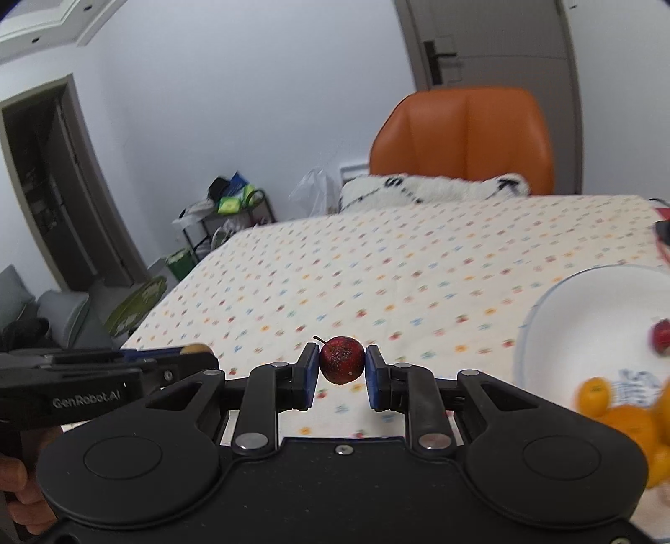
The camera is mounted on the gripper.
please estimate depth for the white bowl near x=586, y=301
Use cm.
approx. 17 cm

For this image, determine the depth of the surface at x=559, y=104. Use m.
approx. 1.12 m

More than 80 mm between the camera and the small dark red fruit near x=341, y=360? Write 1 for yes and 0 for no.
1

